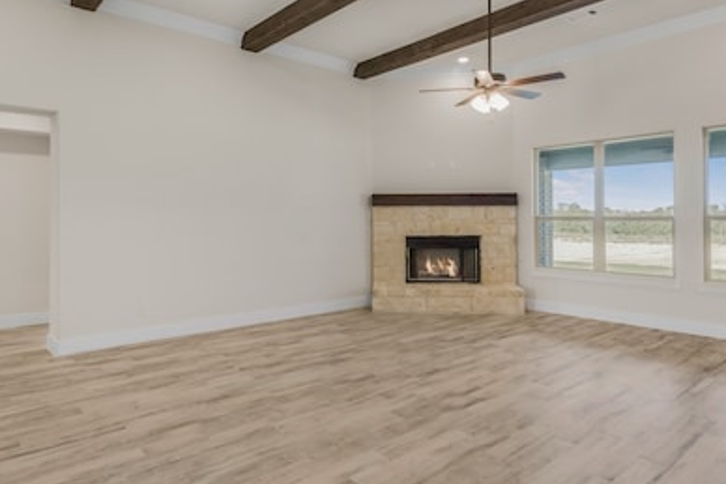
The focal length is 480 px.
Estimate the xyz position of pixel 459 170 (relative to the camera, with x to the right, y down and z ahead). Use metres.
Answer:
(1.39, -1.07, 6.94)

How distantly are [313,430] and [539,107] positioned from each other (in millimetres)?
5255

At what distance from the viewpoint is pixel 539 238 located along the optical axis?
6666mm

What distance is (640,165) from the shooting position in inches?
232

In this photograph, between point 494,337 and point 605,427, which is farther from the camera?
point 494,337

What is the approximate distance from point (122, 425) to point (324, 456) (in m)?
1.34

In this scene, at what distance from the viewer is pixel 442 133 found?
688 cm

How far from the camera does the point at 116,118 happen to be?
462 centimetres

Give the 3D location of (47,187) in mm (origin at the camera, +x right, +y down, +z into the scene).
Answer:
(-3962, -702, 5781)

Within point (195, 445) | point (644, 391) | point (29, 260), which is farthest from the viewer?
point (29, 260)

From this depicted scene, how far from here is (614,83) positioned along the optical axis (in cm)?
579

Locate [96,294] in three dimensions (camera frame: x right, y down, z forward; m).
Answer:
(-2.60, 0.49, 4.58)

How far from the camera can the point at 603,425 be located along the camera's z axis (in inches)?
123

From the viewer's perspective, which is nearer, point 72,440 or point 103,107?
point 72,440

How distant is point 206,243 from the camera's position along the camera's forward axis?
535 centimetres

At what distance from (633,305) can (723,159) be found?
188 centimetres

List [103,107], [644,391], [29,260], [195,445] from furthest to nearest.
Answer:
[29,260] → [103,107] → [644,391] → [195,445]

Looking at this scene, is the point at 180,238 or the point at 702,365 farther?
the point at 180,238

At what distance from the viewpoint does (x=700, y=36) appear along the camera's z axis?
5120 millimetres

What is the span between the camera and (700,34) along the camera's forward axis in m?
5.12

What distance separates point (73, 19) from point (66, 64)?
0.45 meters

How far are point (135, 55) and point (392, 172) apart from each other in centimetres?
372

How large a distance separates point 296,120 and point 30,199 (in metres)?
3.39
